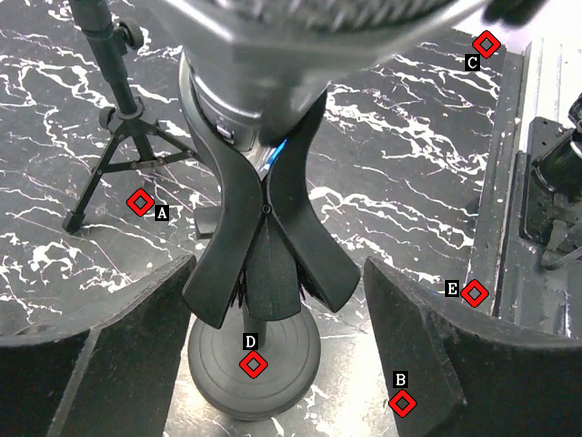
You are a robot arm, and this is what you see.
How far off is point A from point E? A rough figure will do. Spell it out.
Thirty-five centimetres
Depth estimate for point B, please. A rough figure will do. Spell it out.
Ten centimetres
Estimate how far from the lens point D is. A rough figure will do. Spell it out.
Thirty centimetres
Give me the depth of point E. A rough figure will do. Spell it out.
Thirty-five centimetres
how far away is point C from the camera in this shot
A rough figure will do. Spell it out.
Fifty-five centimetres
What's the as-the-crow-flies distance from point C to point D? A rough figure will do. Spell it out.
Fifty-eight centimetres
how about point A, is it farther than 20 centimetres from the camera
Yes
